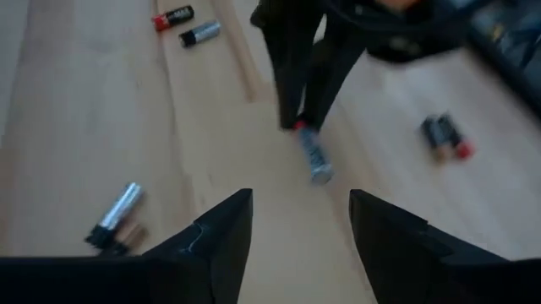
Between pixel column 191, row 23 and pixel column 182, row 144, the one closer to the camera is pixel column 182, row 144.
The nearer to the camera, of pixel column 403, row 267 and pixel column 433, row 188, is pixel column 403, row 267.
The distance from the camera to pixel column 342, row 110 minus the distance to pixel column 363, row 250 comes out to 0.194 m.
The z-distance from the camera to pixel column 366, row 140 is 0.269 m.
A string stretched from pixel column 366, row 140 to pixel column 433, row 188 would measure 0.074 m.
The distance from pixel column 403, row 267 to pixel column 342, row 110 is 0.232 m.
